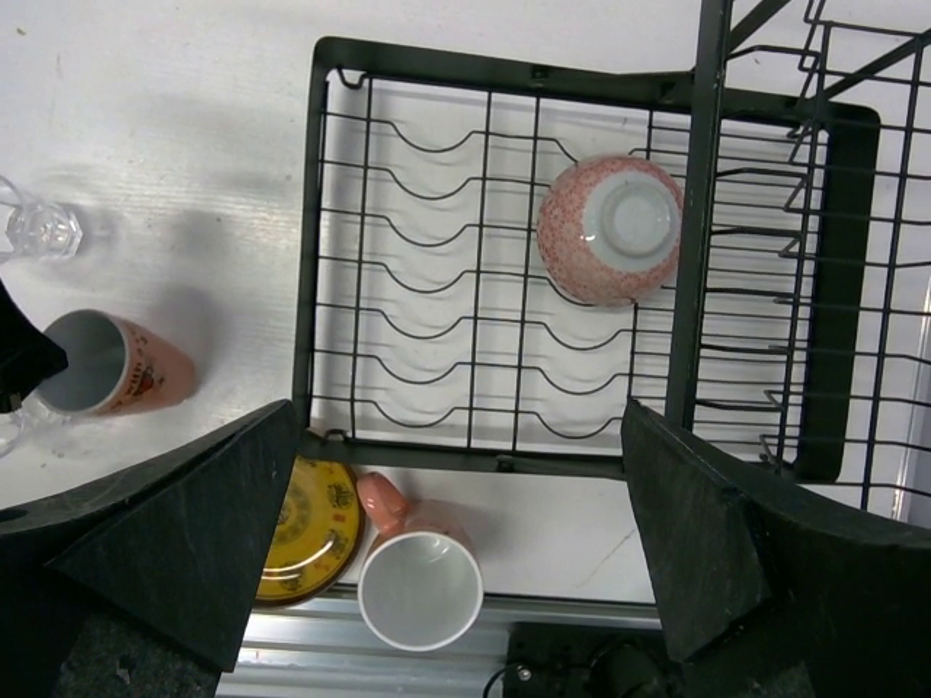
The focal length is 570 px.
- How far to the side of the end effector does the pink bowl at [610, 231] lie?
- 9.5 cm right to line up with the pink bowl at [610, 231].
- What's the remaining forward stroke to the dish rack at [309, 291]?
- Approx. 21.5 cm.
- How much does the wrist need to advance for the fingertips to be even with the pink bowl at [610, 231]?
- 23.0 cm from the fingertips.
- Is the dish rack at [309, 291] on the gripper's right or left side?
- Pretty sure it's left.
